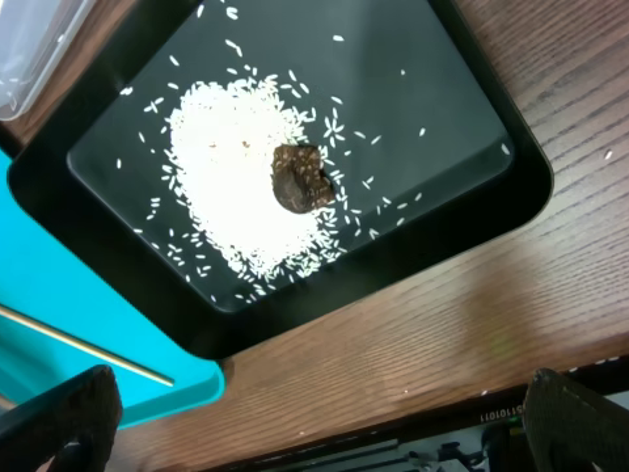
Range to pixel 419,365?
0.336 metres
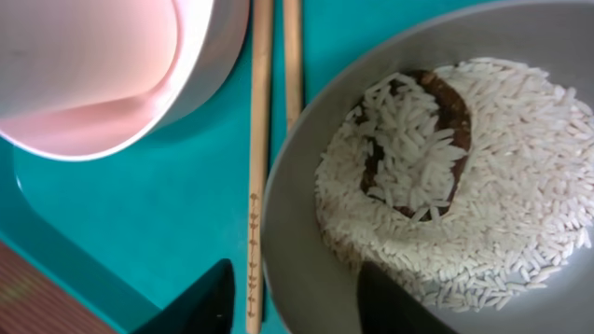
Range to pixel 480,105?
0.101 metres
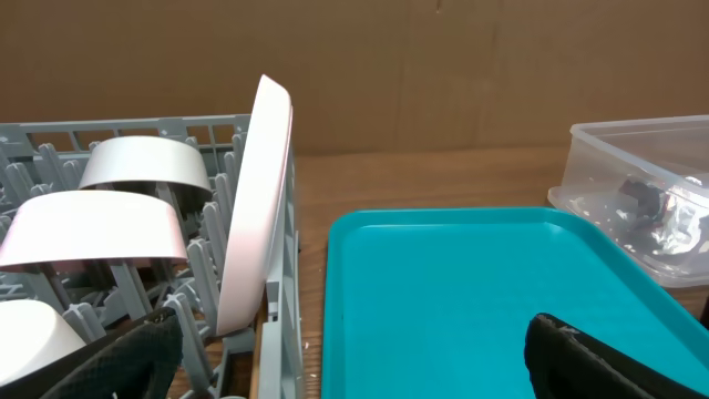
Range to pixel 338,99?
0.576 metres
